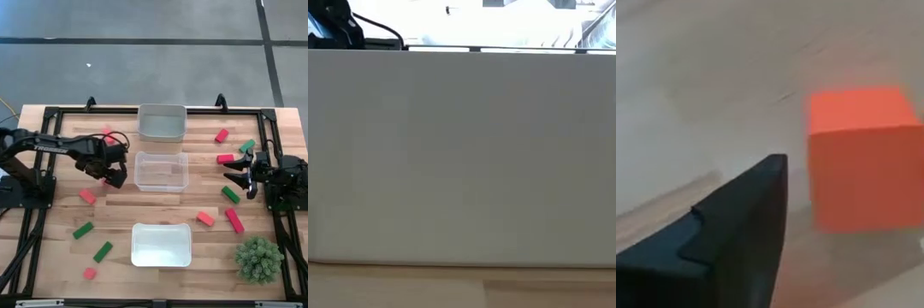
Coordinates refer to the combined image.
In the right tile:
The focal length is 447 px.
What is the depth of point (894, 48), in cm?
13.2
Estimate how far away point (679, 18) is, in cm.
12.6
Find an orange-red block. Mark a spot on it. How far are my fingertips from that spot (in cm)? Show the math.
Where the fingertips would meet: at (877, 178), depth: about 11.0 cm
Orange-red block: at (868, 158), depth: about 11.2 cm
Forward = object depth - fingertip depth = 11.2 - 11.0 = 0.2 cm
Right of the fingertips: about -0.2 cm
Down from the fingertips: about -0.4 cm
Total distance = sqrt(forward^2 + right^2 + down^2) = sqrt(0.2^2 + (-0.2)^2 + (-0.4)^2) = 0.5 cm
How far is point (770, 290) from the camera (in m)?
0.09
